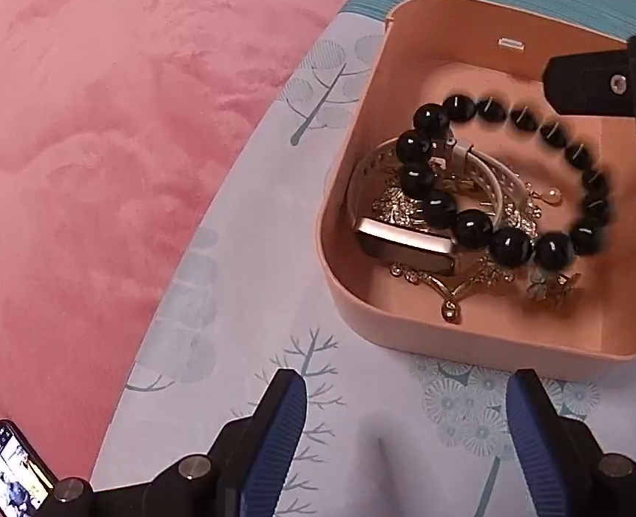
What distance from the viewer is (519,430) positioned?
97mm

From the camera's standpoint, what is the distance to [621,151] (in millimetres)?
180

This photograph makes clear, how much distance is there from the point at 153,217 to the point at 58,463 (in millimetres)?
223

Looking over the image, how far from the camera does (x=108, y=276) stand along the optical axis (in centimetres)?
35.7

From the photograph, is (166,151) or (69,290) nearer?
(69,290)

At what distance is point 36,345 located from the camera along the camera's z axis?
33.8cm

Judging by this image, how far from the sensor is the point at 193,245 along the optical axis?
0.692 ft

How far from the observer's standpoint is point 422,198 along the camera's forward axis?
18.1 cm

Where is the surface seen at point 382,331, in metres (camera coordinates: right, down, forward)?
(0.023, 0.027, 0.164)

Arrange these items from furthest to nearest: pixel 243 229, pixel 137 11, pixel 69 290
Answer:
1. pixel 137 11
2. pixel 69 290
3. pixel 243 229

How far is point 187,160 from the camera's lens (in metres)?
0.40

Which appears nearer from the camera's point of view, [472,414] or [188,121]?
[472,414]

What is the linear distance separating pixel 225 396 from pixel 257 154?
120 mm

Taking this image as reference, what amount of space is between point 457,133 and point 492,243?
0.08m

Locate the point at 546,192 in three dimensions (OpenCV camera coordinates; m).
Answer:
(0.111, -0.033, 0.201)

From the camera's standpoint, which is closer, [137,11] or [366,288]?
[366,288]

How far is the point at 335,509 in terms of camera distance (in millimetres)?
157

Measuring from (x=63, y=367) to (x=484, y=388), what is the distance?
0.32m

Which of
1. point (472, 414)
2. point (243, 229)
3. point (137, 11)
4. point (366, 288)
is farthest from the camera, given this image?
point (137, 11)

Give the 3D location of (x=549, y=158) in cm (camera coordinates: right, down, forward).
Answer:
(11.8, -5.3, 20.9)

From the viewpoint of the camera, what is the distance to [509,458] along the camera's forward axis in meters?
0.16

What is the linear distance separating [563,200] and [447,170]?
65 mm

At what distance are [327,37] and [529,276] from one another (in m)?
0.19
